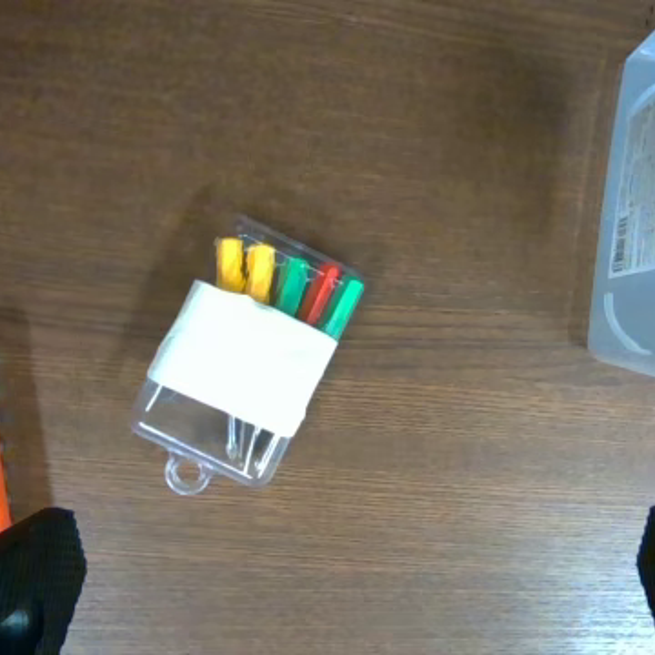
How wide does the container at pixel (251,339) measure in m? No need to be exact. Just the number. 0.07
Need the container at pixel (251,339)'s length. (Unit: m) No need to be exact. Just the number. 0.14
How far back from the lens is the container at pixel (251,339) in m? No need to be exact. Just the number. 0.26
